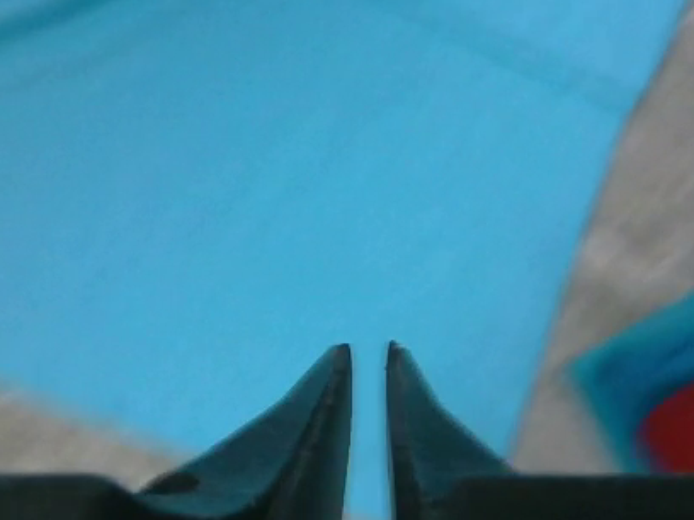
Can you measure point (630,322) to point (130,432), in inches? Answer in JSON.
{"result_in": 9.5}
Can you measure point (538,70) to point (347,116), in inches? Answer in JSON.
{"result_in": 3.4}
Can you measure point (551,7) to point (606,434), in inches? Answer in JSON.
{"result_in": 7.7}
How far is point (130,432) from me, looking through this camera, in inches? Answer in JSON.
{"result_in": 12.5}
